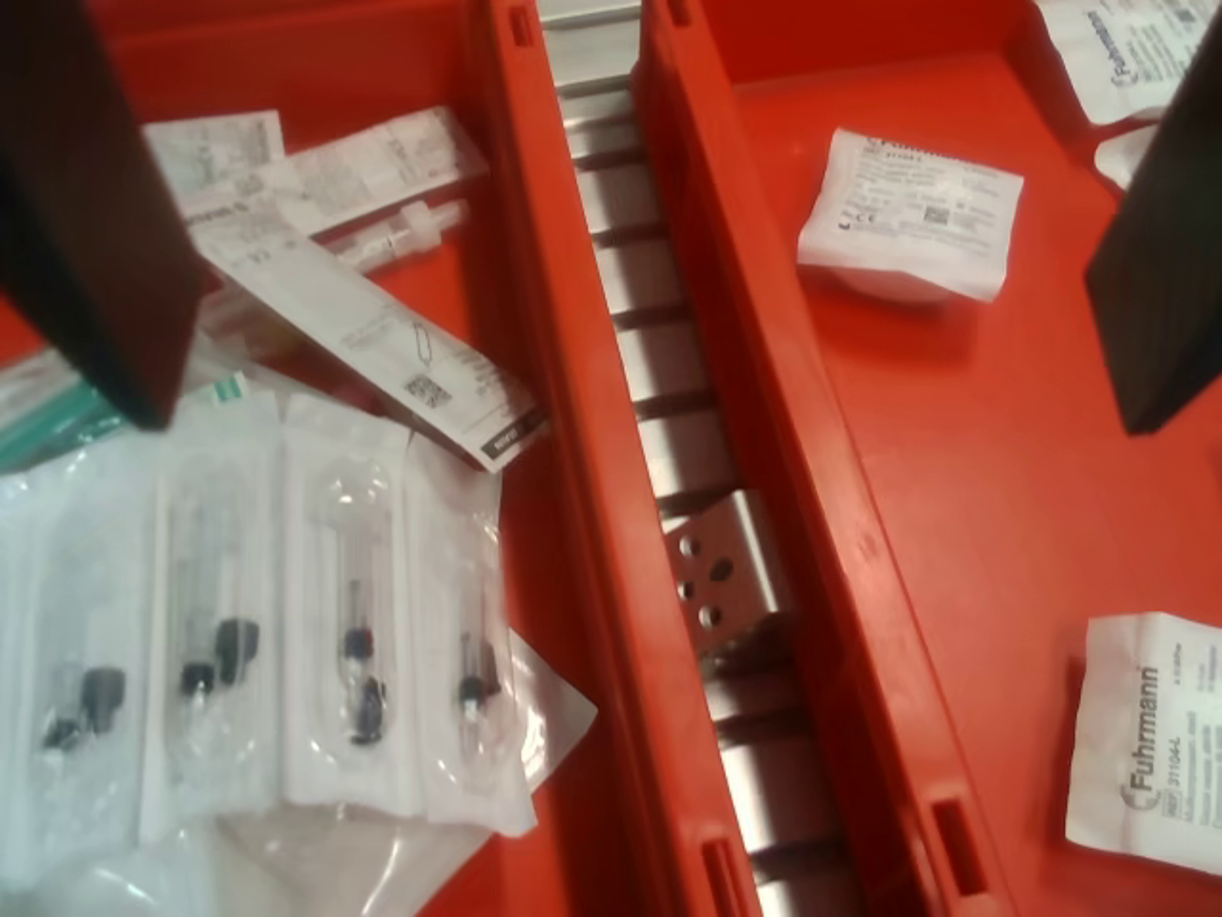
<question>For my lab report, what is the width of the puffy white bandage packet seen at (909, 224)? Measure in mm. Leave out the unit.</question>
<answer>68</answer>
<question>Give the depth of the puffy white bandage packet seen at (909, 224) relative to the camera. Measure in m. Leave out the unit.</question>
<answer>0.408</answer>
